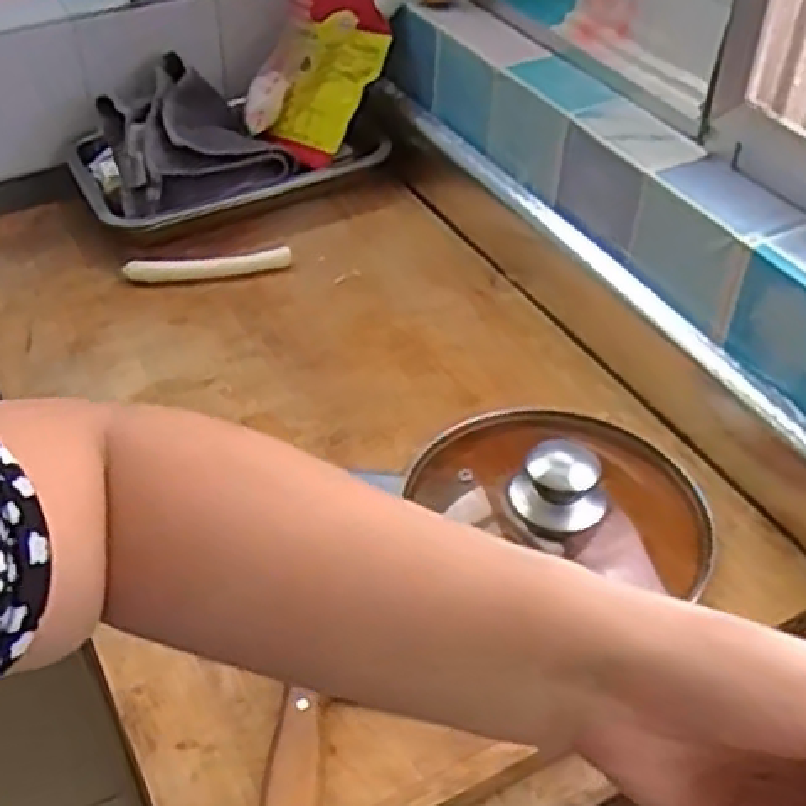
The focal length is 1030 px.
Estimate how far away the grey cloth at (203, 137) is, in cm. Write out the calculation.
Endpoints: (115, 210), (290, 160)
True size ≈ 17.7 cm
Size in the image = √((290 − 115)² + (210 − 160)²) = 182 px
Distance = focal length × true size ÷ size in the image = 1030 × 17.7 ÷ 182 = 100.2 cm
